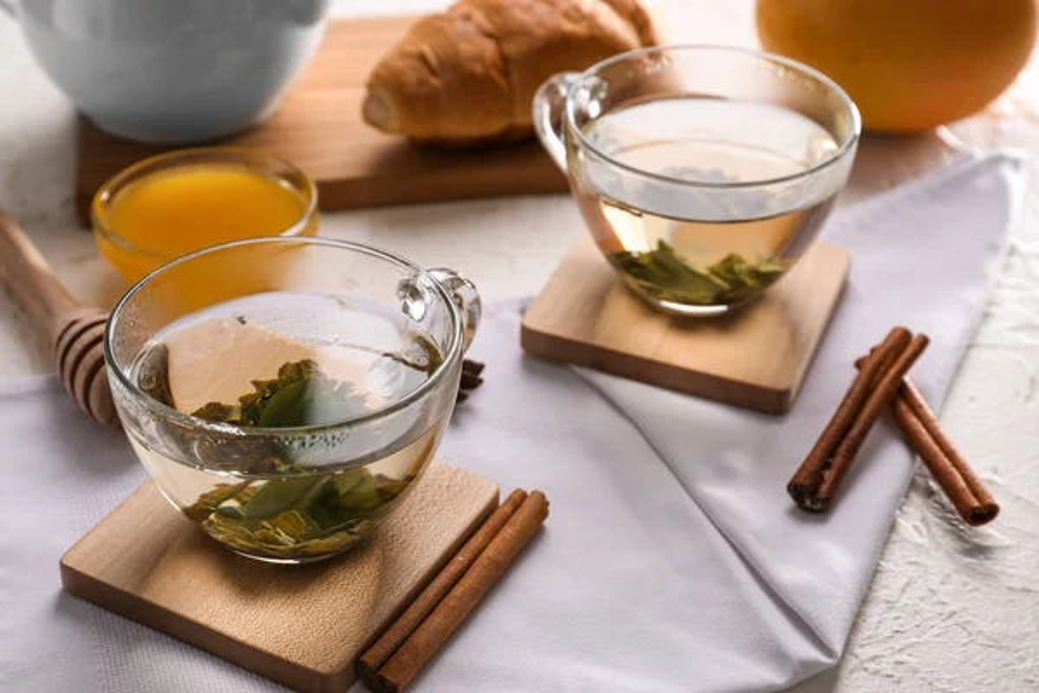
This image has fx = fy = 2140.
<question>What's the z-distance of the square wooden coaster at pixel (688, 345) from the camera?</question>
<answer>0.688 metres</answer>
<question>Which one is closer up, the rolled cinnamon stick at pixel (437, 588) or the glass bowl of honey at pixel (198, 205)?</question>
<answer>the rolled cinnamon stick</answer>
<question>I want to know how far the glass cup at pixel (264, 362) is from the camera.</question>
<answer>0.615 metres</answer>
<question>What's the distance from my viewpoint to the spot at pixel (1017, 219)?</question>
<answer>0.779 metres</answer>
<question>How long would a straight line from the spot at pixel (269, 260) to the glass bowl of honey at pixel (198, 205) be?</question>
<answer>0.113 metres</answer>
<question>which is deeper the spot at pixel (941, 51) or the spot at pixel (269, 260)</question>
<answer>the spot at pixel (941, 51)</answer>
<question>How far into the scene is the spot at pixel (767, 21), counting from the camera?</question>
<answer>0.818 metres</answer>
